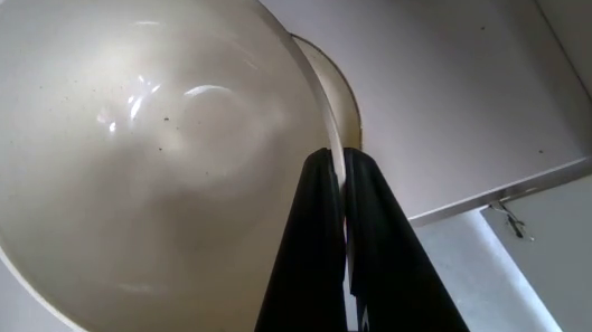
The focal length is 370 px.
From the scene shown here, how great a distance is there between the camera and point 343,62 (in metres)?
0.235

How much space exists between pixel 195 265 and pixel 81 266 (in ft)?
0.154

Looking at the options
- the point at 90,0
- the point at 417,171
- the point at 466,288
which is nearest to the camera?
the point at 90,0

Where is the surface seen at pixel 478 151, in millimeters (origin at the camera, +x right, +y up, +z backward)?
(99, 8, -193)

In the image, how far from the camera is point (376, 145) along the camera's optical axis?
21.5 cm

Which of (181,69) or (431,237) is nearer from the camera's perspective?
(181,69)

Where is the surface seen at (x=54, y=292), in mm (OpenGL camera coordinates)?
(-97, -51, -149)

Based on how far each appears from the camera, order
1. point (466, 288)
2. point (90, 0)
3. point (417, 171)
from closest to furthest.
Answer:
point (90, 0) < point (417, 171) < point (466, 288)

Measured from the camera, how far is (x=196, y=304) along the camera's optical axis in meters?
0.159

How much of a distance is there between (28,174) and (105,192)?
0.030 metres

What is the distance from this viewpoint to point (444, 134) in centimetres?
20.1

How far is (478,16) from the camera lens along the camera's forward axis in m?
0.204

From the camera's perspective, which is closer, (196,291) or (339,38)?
(196,291)

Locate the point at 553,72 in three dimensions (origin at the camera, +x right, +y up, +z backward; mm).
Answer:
(144, 53, -195)

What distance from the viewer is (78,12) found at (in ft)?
0.458

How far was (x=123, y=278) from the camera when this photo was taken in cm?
16.2

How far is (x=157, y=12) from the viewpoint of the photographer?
14.5 cm

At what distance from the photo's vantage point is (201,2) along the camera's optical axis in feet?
0.442

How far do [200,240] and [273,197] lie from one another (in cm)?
4.2

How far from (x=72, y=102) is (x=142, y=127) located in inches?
1.19

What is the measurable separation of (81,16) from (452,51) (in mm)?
186

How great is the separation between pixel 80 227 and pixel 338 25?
0.620 ft

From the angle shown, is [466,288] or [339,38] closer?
[339,38]
